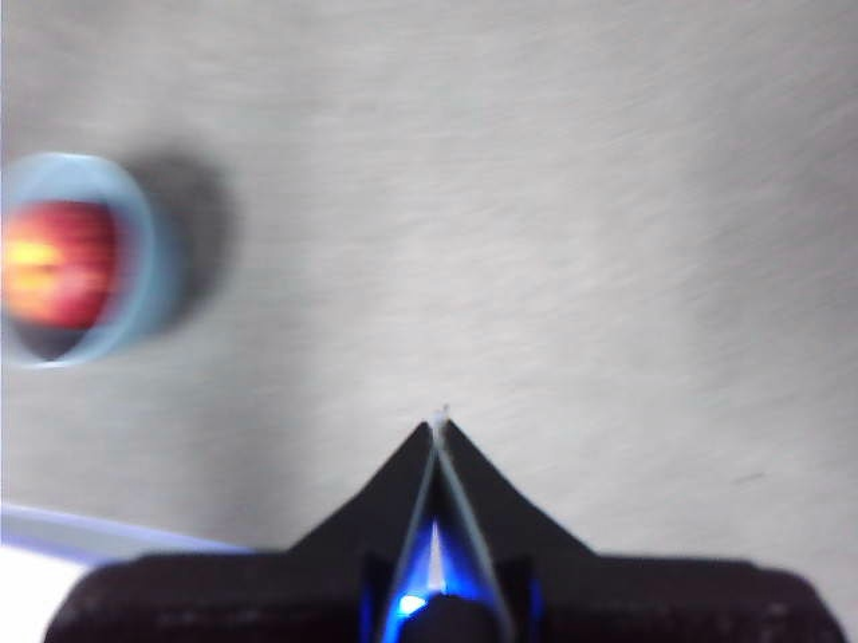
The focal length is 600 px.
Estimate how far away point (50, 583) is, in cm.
37.5
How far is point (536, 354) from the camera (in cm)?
29.8
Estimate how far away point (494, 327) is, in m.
0.307
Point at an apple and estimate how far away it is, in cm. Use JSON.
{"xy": [60, 244], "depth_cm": 31.6}
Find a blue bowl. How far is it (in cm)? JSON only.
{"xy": [144, 302], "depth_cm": 32.5}
